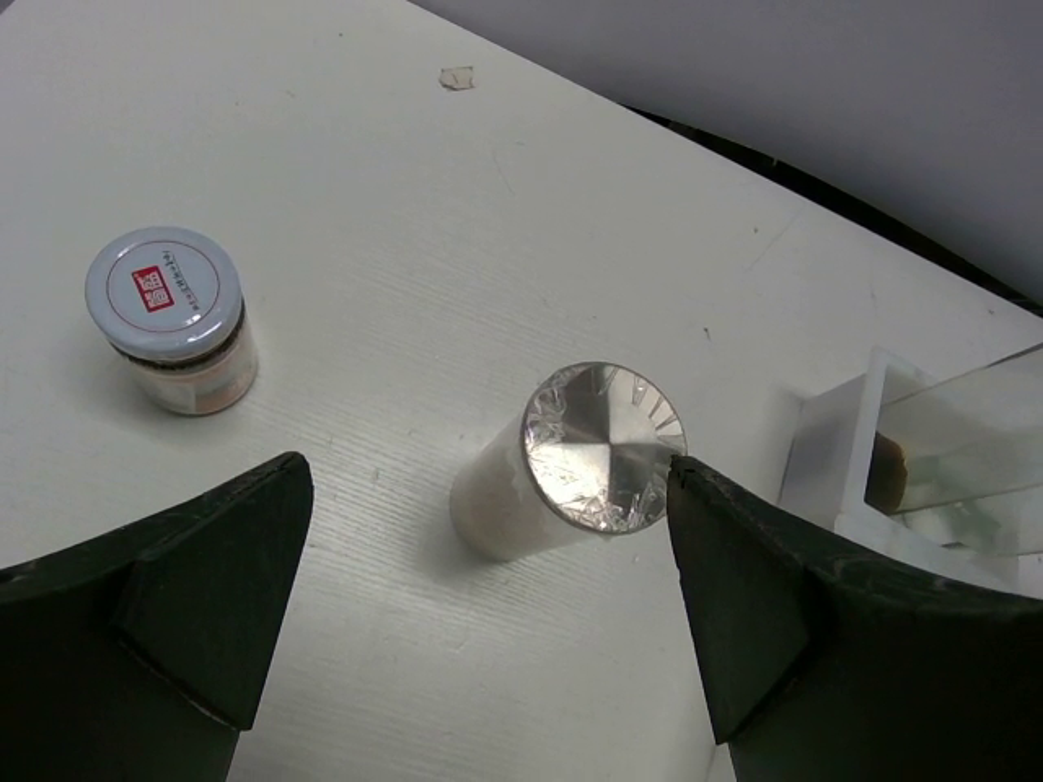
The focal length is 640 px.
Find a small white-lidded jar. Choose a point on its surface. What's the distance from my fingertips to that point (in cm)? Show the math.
Where the fingertips would meet: pixel (486, 469), depth ≈ 14.9 cm
Small white-lidded jar: pixel (165, 294), depth ≈ 27.3 cm
Ahead = object depth - fingertip depth = 27.3 - 14.9 = 12.4 cm
Right of the fingertips ≈ -14.3 cm
Down from the fingertips ≈ -6.1 cm
Total distance = √(ahead² + right² + down²) = √(12.4² + (-14.3)² + (-6.1)²) = 19.9 cm
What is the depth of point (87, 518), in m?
0.321
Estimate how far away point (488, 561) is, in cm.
37.2
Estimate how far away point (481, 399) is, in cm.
40.2
